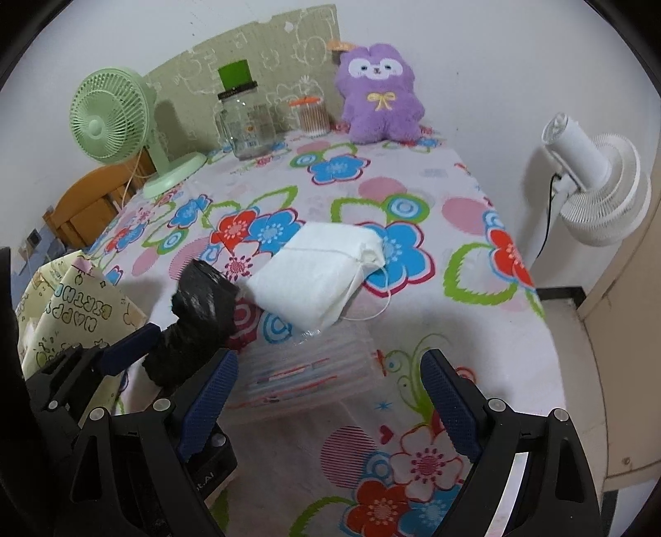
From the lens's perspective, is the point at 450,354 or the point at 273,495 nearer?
the point at 273,495

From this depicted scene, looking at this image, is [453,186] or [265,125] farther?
[265,125]

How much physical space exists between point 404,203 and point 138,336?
0.855ft

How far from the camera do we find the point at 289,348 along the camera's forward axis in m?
0.163

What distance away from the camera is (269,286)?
0.170m

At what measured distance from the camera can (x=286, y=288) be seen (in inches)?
6.42

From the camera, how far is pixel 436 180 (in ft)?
0.867

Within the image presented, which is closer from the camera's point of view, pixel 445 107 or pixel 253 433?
pixel 253 433

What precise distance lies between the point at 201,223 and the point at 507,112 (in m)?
0.640

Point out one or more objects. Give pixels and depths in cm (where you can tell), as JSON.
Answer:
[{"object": "white cloth pouch", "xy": [318, 273], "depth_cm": 16.4}, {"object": "clear plastic packet", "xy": [306, 372]}]

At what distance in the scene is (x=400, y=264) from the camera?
0.192 m

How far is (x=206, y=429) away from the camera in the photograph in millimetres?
75

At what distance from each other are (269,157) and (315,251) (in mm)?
301

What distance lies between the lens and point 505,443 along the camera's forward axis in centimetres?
4.9

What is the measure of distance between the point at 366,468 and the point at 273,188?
311 mm

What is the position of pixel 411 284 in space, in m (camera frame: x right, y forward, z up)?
(0.060, 0.178, -0.001)

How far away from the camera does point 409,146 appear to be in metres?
0.337

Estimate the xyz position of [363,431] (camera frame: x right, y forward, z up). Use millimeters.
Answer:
(19, 122, -81)
